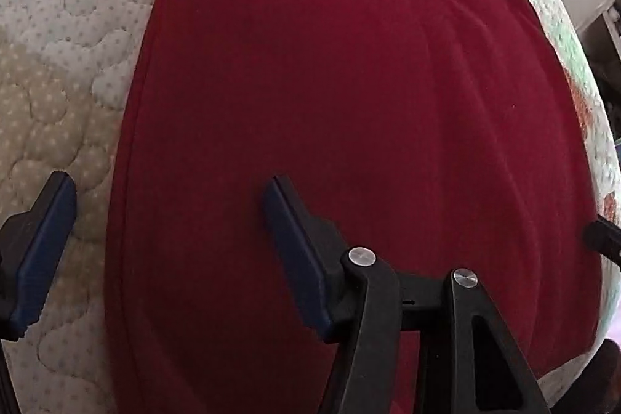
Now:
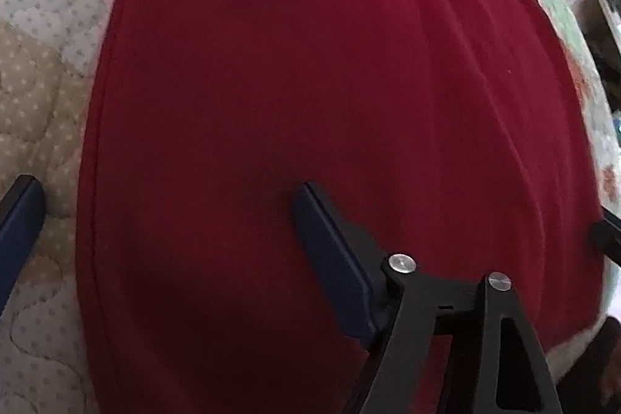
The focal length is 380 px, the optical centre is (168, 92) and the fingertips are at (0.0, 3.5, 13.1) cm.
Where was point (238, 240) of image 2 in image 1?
[253, 267]
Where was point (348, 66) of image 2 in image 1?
[356, 101]
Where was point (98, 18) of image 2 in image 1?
[127, 53]
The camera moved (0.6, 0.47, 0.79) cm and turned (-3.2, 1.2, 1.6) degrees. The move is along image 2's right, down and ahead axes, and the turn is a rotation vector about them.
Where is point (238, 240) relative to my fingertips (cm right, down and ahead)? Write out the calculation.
Match in image 1: (253, 267)
Lens distortion: too large to triangulate
Depth ≈ 10.1 cm
Right of the camera ≈ 2.0 cm
Down from the camera ≈ 4.2 cm
From the fingertips = (right, down, depth) − fingertips = (2.0, 4.2, 10.1) − (0.0, 3.5, 13.1) = (2.0, 0.7, -3.0) cm
Between the fingers? maybe
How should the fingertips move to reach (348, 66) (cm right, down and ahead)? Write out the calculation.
Match in image 1: (356, 101)
Lens distortion: too large to triangulate
Depth ≈ 13.6 cm
Right of the camera ≈ 7.0 cm
Down from the camera ≈ -1.0 cm
From the fingertips = (right, down, depth) − fingertips = (7.0, -1.0, 13.6) − (0.0, 3.5, 13.1) = (7.0, -4.5, 0.5) cm
Between the fingers? no
